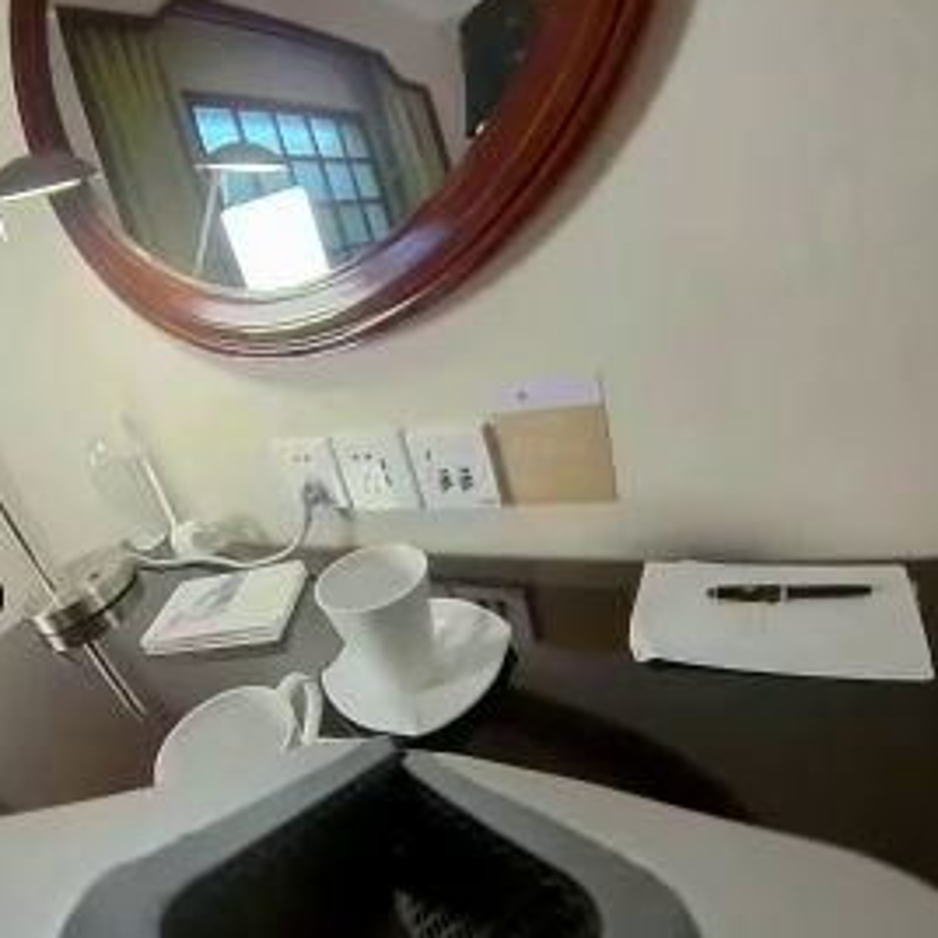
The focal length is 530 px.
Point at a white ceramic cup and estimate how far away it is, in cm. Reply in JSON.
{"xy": [376, 586], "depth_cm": 40.2}
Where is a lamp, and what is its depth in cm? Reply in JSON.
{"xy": [236, 159], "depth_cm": 45.7}
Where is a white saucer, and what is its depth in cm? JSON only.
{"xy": [470, 635], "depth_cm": 41.3}
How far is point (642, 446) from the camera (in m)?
0.409
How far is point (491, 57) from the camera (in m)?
0.315
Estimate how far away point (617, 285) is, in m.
0.364
